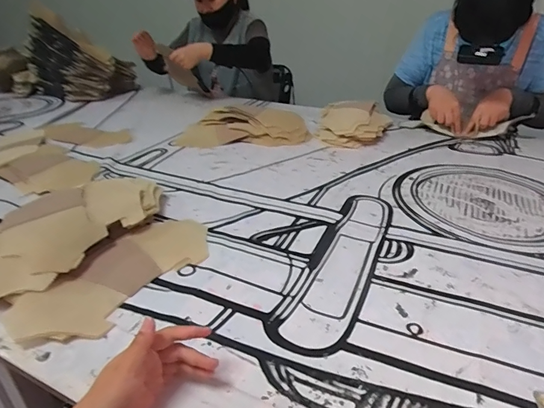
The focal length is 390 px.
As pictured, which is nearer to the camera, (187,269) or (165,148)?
(187,269)

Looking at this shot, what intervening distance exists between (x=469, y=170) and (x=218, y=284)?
0.712 meters

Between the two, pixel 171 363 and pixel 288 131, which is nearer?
pixel 171 363

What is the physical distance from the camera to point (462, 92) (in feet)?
4.228

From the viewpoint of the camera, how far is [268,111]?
3.841 ft

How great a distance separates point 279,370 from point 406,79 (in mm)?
1218

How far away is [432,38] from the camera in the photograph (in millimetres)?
1293

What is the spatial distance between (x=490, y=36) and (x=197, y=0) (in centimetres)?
116.5

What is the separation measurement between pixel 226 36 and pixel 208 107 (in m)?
0.404

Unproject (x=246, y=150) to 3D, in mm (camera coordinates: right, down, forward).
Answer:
(-72, -149, 1089)

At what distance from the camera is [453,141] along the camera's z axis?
1165 mm

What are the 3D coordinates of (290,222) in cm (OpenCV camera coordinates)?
(3.7, 3.7, 75.5)

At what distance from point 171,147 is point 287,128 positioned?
0.345 metres

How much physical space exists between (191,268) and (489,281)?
0.468 meters

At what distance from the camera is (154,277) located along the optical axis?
617 mm

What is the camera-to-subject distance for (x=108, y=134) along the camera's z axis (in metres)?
1.188

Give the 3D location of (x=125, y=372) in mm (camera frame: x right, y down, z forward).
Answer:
(-141, 162, 373)

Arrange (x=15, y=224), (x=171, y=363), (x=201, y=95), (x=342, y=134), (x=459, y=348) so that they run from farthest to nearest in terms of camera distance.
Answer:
(x=201, y=95), (x=342, y=134), (x=15, y=224), (x=459, y=348), (x=171, y=363)

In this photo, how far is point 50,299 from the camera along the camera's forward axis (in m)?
0.548

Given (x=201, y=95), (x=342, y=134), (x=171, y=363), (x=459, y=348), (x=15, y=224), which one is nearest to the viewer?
(x=171, y=363)

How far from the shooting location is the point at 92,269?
2.038 ft

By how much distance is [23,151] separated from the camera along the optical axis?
1.073 meters
